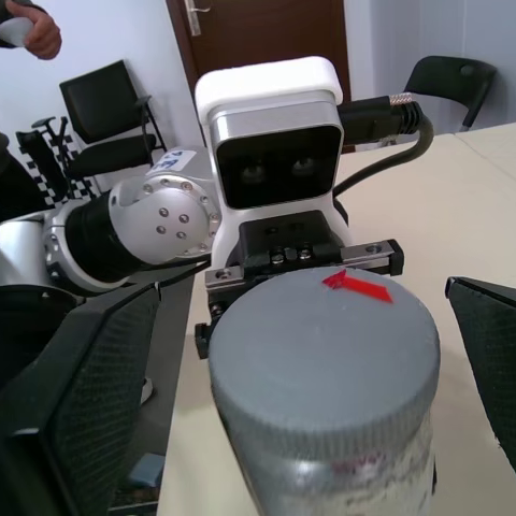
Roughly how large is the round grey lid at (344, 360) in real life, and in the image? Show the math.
True span ≈ 4.6 cm
Opposite edges: (211, 373), (438, 352)
Apparent span = sqrt((438 - 211)^2 + (373 - 352)^2) = 228 px
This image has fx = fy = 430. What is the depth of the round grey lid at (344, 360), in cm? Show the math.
Distance = focal length * true span / apparent span = 430 * 4.6 / 228 = 8.7 cm
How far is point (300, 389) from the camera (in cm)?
7.9
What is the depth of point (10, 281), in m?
0.255
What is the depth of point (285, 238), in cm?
16.0
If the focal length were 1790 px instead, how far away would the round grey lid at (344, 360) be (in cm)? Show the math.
Distance = focal length * true span / apparent span = 1790 * 4.6 / 228 = 36.1 cm
